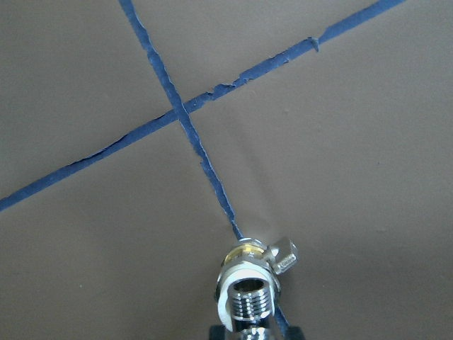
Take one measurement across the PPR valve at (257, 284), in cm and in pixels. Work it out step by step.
Actual size ~ 3.9 cm
Edge pixels: (221, 270), (279, 293)
Size in pixels = sqrt((279 - 221)**2 + (293 - 270)**2) = 62 px
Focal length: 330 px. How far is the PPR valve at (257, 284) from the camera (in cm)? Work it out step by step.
Distance from the camera = focal length * actual size / size in pixels = 330 * 3.9 / 62 = 20.8 cm
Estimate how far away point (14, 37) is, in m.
0.299
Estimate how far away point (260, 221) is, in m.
0.284
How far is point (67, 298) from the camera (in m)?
0.305
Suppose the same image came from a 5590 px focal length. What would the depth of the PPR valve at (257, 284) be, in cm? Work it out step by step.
Distance from the camera = focal length * actual size / size in pixels = 5590 * 3.9 / 62 = 351.6 cm
